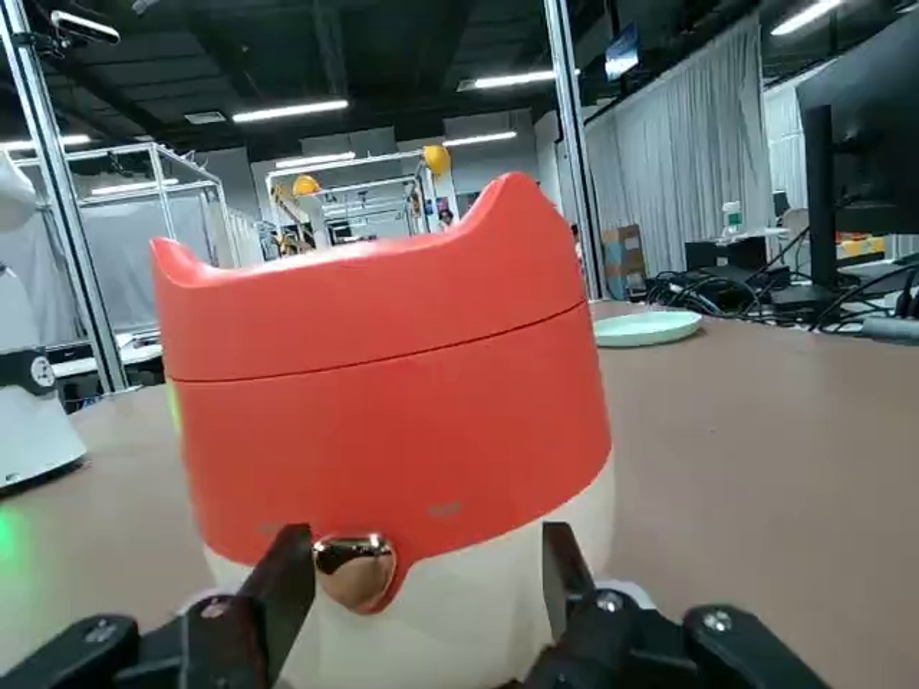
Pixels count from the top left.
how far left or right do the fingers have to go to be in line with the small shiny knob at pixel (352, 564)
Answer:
0.023 m left.
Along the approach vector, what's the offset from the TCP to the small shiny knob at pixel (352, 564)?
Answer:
0.006 m.
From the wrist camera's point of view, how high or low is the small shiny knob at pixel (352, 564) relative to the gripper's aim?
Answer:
0.010 m down.
